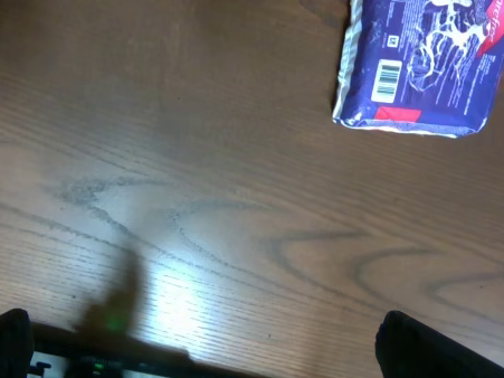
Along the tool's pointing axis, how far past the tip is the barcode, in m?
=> around 0.240 meters
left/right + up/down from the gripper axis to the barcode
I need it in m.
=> right by 0.153 meters, up by 0.042 meters
